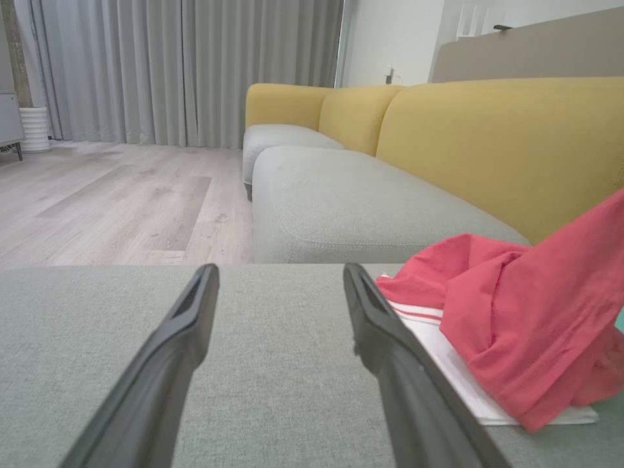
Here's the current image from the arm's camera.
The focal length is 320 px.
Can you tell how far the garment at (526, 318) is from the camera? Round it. 9 inches, roughly.
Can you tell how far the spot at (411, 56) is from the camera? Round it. 76 inches, roughly.
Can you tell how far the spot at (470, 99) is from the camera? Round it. 41 inches, roughly.
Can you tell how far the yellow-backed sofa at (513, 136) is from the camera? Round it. 33 inches, roughly.
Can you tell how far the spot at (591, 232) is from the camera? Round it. 9 inches, roughly.
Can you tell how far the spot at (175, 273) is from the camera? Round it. 14 inches, roughly.
